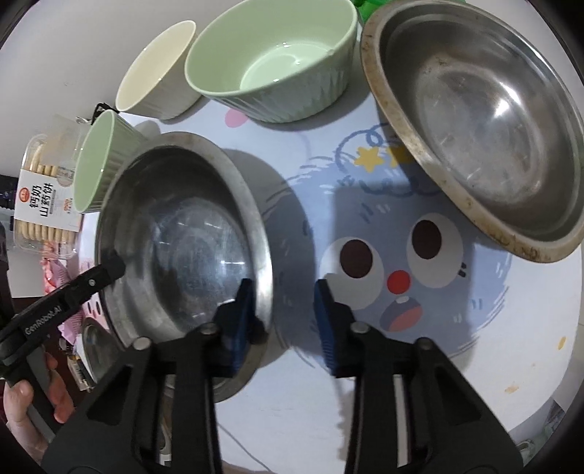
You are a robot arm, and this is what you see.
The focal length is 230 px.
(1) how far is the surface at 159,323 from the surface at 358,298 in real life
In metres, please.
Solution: That's roughly 0.156 m.
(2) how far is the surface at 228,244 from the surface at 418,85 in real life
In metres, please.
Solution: That's roughly 0.181 m.
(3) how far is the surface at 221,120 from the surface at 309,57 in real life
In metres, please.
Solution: That's roughly 0.094 m.
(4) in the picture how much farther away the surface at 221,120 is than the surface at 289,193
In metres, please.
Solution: Roughly 0.026 m.
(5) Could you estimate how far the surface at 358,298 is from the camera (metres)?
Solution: The surface at 358,298 sits about 0.127 m away.
